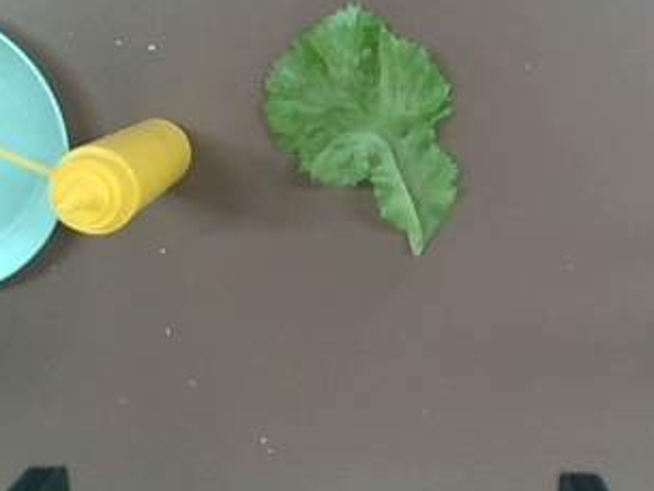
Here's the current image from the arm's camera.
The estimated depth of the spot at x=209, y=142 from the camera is 57.5 cm.
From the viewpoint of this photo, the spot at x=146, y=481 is 64.4 cm away.
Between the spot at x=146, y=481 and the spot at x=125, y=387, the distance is 7.7 cm.
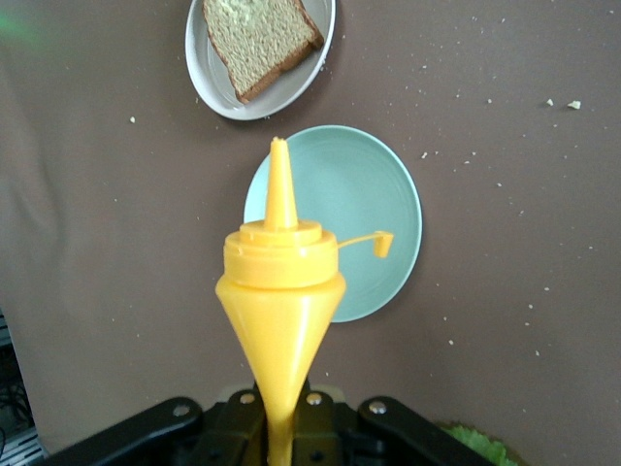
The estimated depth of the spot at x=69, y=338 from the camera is 64.7 cm.
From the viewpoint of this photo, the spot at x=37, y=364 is 69.9 cm away.
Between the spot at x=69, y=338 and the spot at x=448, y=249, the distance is 64.7 cm.
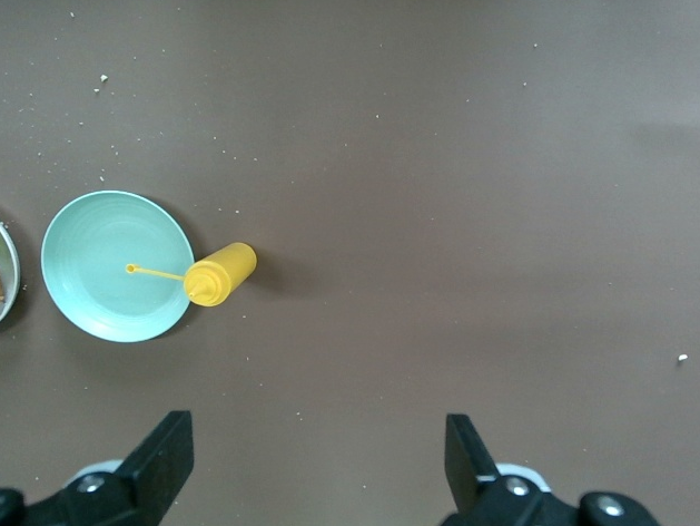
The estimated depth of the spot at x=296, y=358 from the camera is 59.6 cm.
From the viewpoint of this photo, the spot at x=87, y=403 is 61.3 cm away.
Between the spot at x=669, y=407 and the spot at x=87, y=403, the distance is 83.3 cm.
